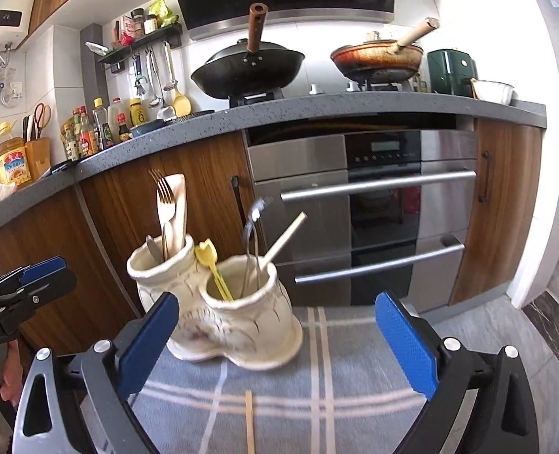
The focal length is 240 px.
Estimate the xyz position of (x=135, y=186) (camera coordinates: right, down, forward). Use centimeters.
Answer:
(-33.7, -9.5, 49.6)

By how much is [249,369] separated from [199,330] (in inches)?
3.27

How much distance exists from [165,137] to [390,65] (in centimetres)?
63.4

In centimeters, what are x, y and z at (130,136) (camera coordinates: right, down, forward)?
(-59.4, -36.5, 79.4)

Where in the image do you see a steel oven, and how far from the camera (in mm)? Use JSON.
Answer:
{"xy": [364, 213], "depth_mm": 544}

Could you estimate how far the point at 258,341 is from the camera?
0.723ft

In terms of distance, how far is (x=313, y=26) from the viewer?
0.778 m

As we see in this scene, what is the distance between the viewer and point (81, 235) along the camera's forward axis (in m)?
0.488

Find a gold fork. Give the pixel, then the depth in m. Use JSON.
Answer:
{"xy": [165, 201], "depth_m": 0.262}

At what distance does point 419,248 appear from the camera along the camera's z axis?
591 mm

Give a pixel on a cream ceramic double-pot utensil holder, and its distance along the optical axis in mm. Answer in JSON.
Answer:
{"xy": [234, 316], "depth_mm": 213}

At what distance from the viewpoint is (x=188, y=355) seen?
0.261 meters

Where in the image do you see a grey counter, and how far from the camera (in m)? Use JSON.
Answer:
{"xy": [277, 114], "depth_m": 0.420}

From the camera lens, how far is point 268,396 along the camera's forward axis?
223 mm

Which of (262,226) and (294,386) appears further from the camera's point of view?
(262,226)

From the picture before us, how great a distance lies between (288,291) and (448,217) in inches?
19.22

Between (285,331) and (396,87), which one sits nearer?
(285,331)

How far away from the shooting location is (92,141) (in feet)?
2.262

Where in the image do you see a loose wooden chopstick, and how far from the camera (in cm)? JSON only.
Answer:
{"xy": [251, 435], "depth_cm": 17.9}

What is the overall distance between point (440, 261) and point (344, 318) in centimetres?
49.7

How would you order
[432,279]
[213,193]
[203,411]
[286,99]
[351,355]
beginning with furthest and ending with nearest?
1. [432,279]
2. [213,193]
3. [286,99]
4. [351,355]
5. [203,411]

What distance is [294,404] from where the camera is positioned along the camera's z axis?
8.23 inches

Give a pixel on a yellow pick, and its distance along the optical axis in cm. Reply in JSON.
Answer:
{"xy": [208, 261], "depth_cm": 25.0}
